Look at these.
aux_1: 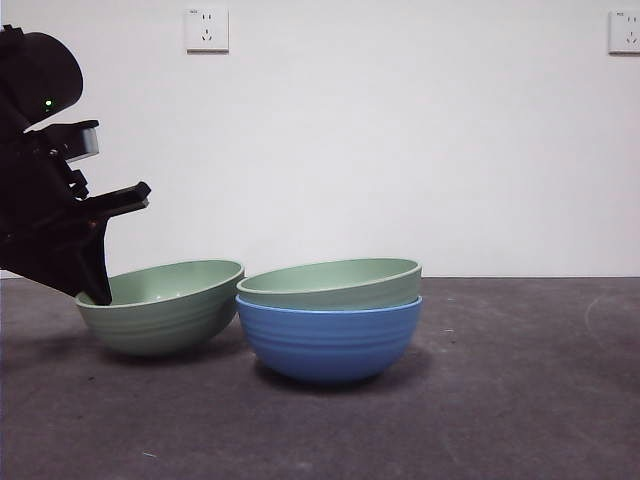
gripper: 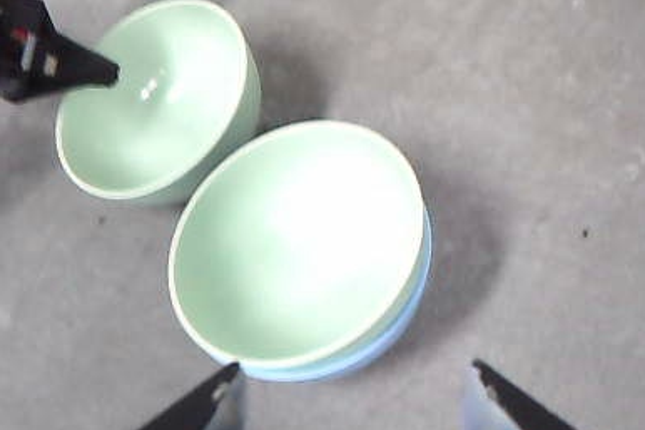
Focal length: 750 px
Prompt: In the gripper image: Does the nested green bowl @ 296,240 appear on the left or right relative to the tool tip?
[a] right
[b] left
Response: b

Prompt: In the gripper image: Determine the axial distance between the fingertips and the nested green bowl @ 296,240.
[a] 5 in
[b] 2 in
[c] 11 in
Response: c

